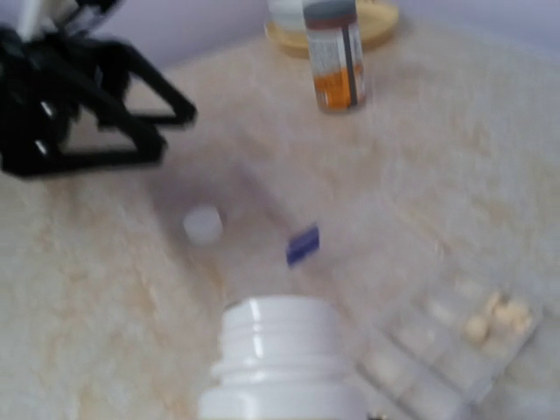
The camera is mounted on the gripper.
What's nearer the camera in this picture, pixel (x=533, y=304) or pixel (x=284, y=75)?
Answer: Should be pixel (x=533, y=304).
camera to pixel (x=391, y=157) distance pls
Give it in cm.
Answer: The camera is 37.7 cm from pixel (x=391, y=157).
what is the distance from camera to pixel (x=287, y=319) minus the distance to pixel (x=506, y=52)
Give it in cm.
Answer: Estimated -43.4 cm.
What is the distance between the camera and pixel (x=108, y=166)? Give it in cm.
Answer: Estimated at 23.0 cm.
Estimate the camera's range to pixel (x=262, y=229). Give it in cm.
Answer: Looks like 33.5 cm.
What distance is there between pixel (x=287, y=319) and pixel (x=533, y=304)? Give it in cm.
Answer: Approximately 22.1 cm.
